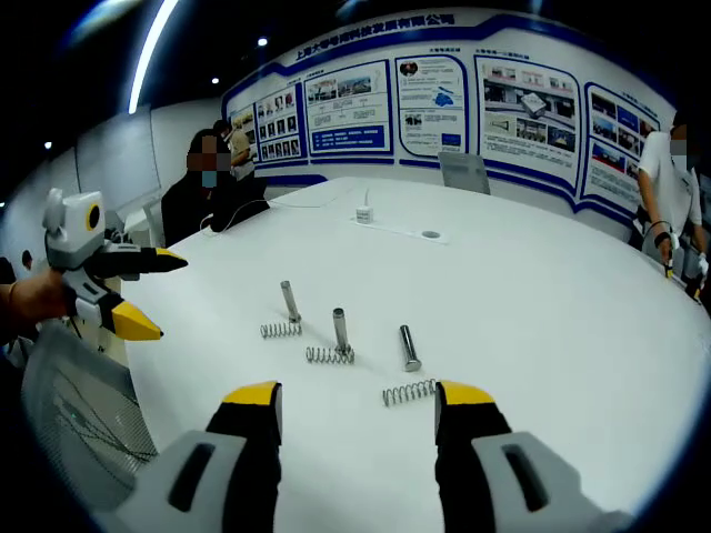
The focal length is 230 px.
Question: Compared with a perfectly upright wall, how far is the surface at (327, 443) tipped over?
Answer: Approx. 90 deg.

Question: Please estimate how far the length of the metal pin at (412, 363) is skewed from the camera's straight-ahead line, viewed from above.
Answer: Approx. 3 deg.

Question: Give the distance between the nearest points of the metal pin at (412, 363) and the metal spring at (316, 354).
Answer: Approx. 5 cm.

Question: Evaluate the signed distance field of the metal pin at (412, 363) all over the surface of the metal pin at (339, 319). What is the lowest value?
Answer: Approx. 6 cm.

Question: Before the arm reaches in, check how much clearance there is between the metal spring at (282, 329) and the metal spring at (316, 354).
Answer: Approx. 3 cm.

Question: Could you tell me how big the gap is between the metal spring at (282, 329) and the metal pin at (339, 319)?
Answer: Approx. 6 cm.

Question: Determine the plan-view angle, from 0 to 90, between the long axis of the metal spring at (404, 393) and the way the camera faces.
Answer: Approx. 83 deg.

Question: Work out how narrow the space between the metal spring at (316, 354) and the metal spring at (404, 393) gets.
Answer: Approx. 5 cm.

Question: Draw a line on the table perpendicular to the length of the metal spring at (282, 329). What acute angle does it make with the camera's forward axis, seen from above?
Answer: Approx. 6 deg.

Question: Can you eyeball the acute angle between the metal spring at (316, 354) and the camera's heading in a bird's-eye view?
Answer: Approx. 85 deg.

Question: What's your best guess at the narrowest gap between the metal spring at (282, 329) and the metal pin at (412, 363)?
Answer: Approx. 12 cm.

